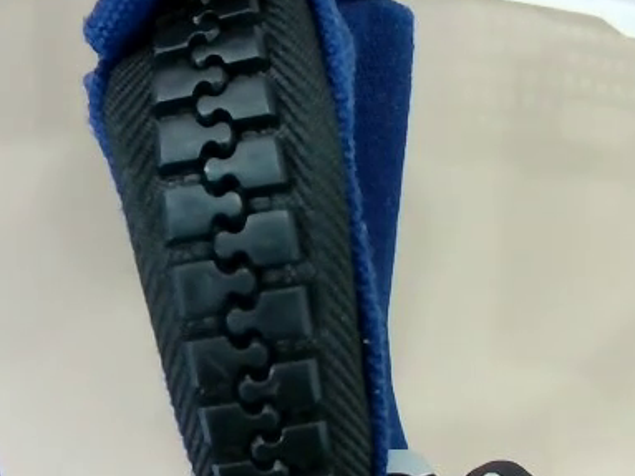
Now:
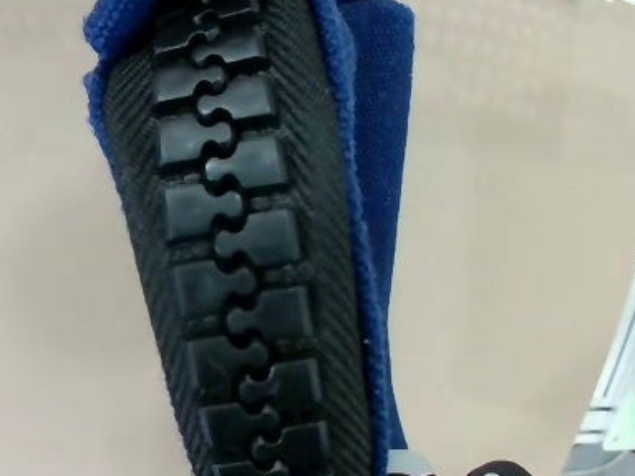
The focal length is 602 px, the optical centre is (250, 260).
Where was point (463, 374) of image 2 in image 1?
[628, 385]
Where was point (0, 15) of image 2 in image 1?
hidden
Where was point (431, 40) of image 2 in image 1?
[616, 99]
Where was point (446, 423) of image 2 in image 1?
[611, 427]
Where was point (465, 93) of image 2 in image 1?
out of view
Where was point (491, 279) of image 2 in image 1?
out of view
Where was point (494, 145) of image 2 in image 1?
out of view
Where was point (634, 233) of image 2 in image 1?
out of view
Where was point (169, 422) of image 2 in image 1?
hidden
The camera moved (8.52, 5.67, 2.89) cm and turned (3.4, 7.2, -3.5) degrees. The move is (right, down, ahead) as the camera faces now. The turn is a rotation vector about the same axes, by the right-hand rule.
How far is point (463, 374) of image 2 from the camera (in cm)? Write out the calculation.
Match in image 1: (628, 385)
Lens distortion: too large to triangulate
Depth by eye ≈ 38.0 cm
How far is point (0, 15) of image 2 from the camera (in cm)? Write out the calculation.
Match in image 1: hidden, so can't triangulate
Depth by eye ≈ 29.4 cm
